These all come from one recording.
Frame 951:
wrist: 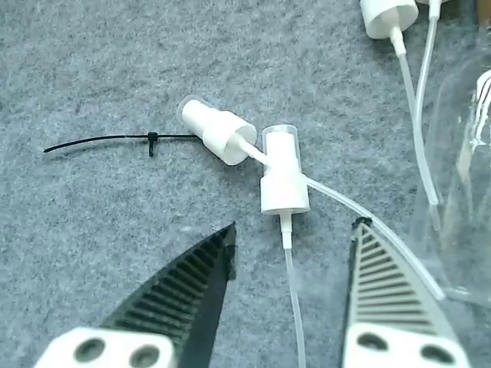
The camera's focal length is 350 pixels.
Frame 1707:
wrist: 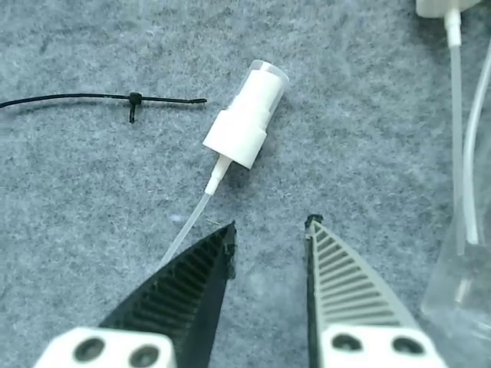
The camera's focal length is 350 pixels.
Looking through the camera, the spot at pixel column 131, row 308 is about 0.090 m away.
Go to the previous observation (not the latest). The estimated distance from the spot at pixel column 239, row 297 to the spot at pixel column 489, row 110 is 0.147 m.
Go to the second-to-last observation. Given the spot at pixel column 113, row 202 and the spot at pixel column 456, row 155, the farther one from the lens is the spot at pixel column 113, row 202.
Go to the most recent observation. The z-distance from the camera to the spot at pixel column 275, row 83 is 0.143 m.
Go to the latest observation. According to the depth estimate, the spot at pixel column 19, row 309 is 0.183 m from the camera.
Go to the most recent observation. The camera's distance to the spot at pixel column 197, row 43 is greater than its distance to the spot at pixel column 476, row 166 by 0.023 m.
